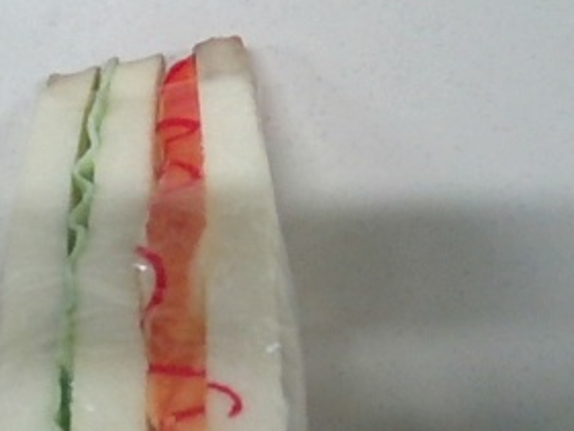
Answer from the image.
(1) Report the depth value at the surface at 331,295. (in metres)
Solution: 0.192 metres
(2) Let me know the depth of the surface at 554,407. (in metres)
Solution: 0.201 metres
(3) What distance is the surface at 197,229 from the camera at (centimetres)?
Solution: 14.1 centimetres
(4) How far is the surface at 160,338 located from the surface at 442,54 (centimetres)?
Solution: 9.9 centimetres
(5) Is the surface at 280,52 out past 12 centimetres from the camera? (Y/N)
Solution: Y
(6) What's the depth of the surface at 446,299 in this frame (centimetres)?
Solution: 19.5 centimetres
